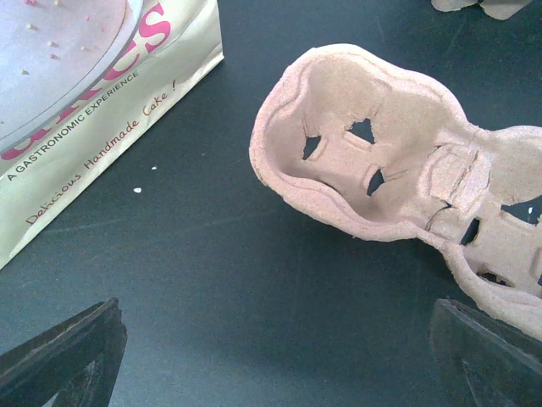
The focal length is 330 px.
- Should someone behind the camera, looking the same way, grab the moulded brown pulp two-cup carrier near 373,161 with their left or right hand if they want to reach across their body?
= left
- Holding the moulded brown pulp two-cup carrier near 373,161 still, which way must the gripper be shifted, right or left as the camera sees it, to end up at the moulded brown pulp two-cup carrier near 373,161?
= right
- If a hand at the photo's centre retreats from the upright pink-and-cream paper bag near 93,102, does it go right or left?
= right
